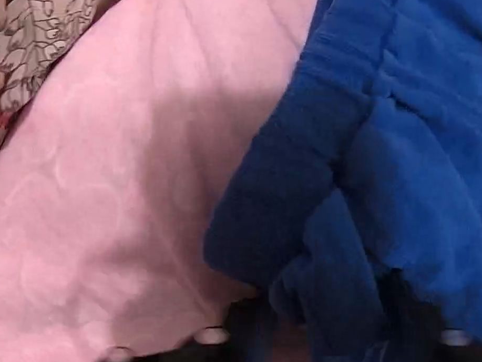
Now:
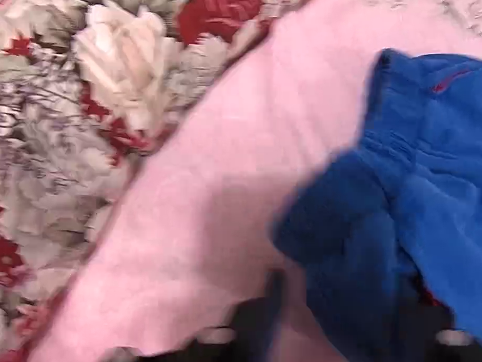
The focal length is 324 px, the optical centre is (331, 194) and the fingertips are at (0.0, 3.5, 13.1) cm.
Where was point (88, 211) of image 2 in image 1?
out of view
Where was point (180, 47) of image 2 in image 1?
out of view
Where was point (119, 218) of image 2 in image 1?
out of view
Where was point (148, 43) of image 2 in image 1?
out of view
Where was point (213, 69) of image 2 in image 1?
[69, 16]
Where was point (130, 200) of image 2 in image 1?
out of view
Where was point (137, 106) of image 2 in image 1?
out of view
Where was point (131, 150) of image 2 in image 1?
out of view
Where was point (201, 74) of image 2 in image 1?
[48, 28]
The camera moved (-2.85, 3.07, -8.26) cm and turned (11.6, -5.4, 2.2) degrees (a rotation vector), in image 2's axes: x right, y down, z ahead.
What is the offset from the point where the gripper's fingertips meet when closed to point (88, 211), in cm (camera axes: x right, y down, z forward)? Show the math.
Match in image 1: out of view, so can't triangulate
Depth ≈ 13.9 cm
Right of the camera ≈ -13.1 cm
Down from the camera ≈ 0.9 cm
From the fingertips = (right, down, depth) − fingertips = (-13.1, 0.9, 13.9) − (0.0, 3.5, 13.1) = (-13.1, -2.6, 0.8) cm
Between the fingers? no
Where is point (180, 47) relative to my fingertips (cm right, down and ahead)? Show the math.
Match in image 1: out of view, so can't triangulate
Depth ≈ 15.9 cm
Right of the camera ≈ -8.7 cm
Down from the camera ≈ -8.5 cm
From the fingertips = (right, down, depth) − fingertips = (-8.7, -8.5, 15.9) − (0.0, 3.5, 13.1) = (-8.7, -12.0, 2.8) cm
Between the fingers? no
